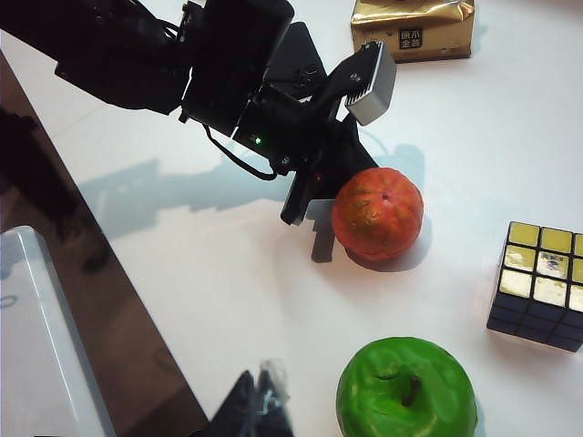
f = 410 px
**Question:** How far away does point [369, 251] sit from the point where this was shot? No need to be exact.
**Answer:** About 319 mm from the camera.

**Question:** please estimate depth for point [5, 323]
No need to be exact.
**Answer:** Its depth is about 419 mm.

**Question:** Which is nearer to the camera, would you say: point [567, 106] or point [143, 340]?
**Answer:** The closer one is point [567, 106].

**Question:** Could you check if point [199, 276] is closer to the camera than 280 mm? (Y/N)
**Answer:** N

